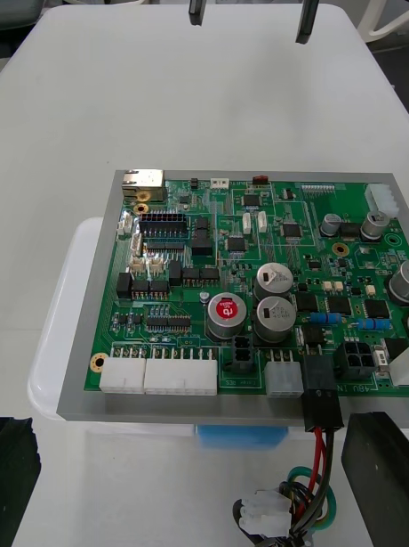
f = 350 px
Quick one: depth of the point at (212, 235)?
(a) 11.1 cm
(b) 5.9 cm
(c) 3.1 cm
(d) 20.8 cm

(d) 20.8 cm

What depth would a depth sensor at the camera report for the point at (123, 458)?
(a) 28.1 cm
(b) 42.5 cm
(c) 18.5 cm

(a) 28.1 cm

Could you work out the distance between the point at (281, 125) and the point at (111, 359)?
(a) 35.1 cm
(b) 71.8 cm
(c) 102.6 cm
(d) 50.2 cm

(d) 50.2 cm

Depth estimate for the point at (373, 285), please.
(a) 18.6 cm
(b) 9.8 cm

(a) 18.6 cm

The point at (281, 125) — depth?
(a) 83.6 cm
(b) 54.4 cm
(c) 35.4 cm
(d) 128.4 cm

(b) 54.4 cm

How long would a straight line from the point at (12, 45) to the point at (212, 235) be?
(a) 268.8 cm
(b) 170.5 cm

(a) 268.8 cm

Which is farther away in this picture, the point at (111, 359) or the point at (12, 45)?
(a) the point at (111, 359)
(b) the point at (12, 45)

(b) the point at (12, 45)

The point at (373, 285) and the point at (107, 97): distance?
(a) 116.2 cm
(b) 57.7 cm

(b) 57.7 cm

